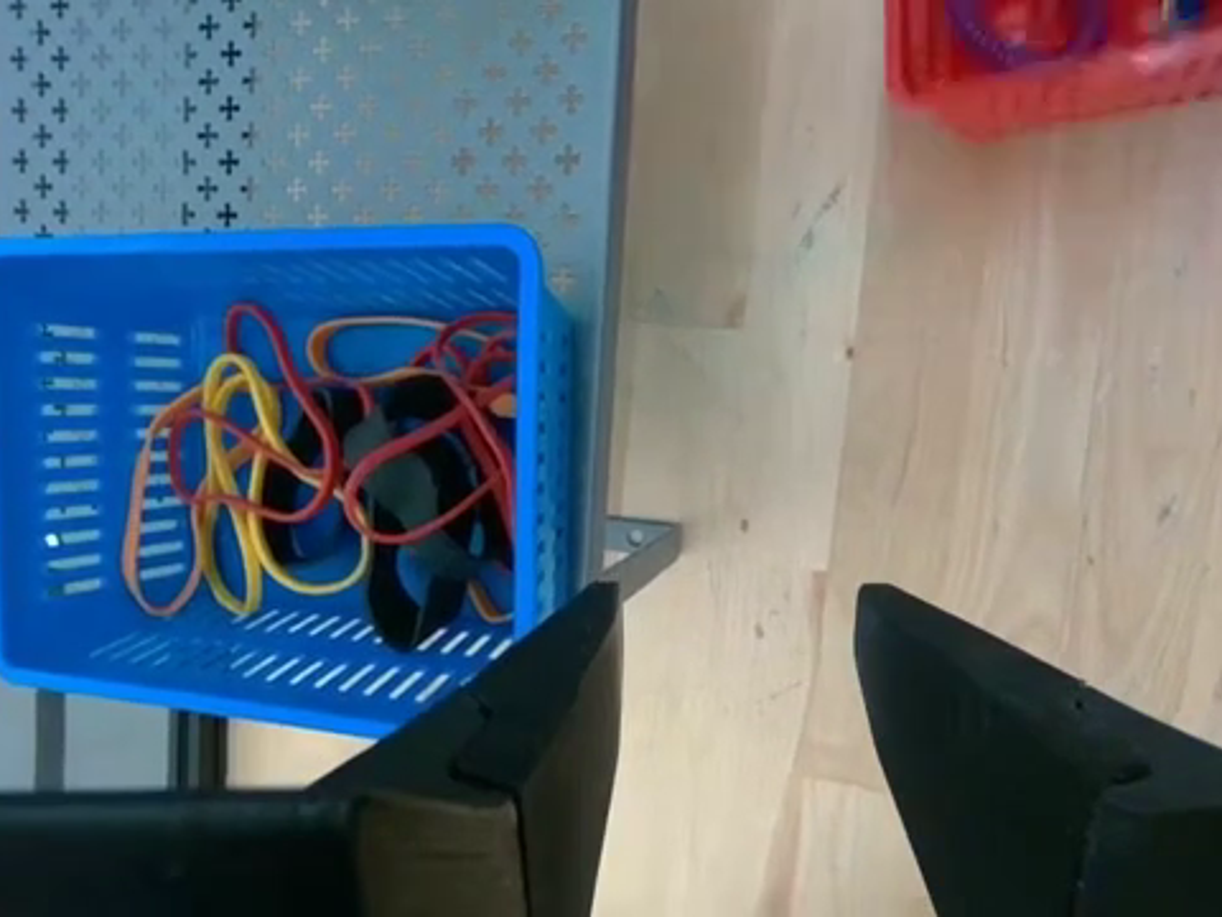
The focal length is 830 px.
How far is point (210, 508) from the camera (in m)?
0.244
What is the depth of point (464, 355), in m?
0.219
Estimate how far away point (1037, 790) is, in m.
0.064
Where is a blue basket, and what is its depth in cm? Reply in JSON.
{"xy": [95, 306], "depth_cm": 22.2}
